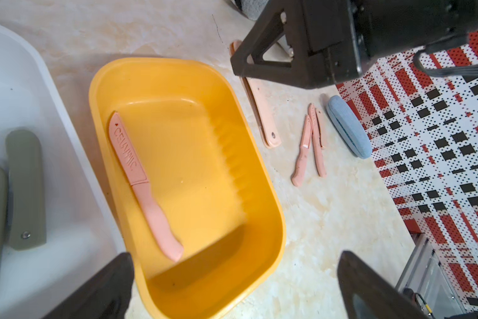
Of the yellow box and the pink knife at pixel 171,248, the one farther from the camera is the yellow box.
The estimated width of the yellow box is 16.4 centimetres.
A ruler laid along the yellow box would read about 24.5 centimetres.
